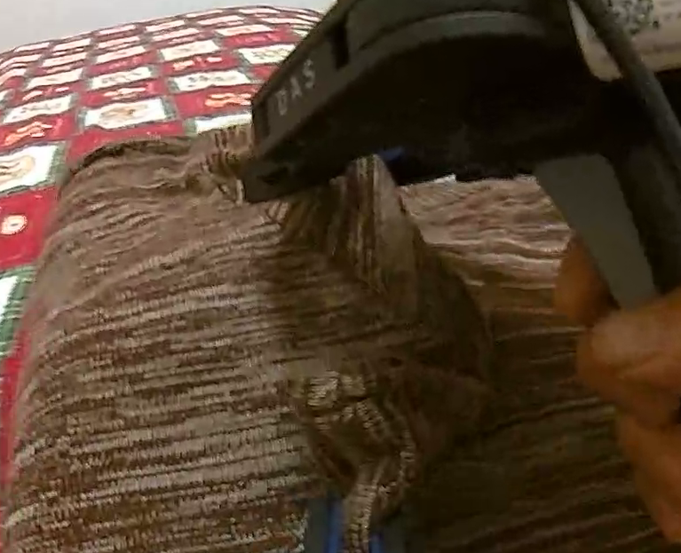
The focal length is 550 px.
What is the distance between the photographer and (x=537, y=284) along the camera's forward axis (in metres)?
0.21

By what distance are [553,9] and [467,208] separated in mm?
189

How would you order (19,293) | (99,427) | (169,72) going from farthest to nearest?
(169,72) > (19,293) > (99,427)

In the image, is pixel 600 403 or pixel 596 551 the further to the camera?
pixel 600 403

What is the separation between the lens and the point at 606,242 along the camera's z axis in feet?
0.33

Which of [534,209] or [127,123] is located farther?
[127,123]

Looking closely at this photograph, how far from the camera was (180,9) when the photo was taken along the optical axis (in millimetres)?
1890

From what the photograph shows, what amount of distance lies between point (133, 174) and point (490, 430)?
18.3cm

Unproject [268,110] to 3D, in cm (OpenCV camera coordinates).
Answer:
(-1.6, -3.7, 11.7)

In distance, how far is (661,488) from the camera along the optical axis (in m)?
0.09

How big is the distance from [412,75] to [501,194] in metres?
0.20

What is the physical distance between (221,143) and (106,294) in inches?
4.58

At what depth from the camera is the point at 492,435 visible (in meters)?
0.15

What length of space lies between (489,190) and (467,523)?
18.2cm

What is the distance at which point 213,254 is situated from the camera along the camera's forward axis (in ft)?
0.59

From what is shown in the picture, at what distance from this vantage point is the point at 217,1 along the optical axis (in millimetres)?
1943

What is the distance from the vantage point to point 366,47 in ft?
0.28

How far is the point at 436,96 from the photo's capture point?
0.09m

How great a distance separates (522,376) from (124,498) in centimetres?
12.5

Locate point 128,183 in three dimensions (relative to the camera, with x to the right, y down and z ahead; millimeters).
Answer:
(-91, -43, 222)

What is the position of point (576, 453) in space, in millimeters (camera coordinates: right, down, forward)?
(73, 52, 148)

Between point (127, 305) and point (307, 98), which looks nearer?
point (307, 98)

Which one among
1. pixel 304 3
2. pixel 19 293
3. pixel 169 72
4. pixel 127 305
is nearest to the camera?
pixel 127 305
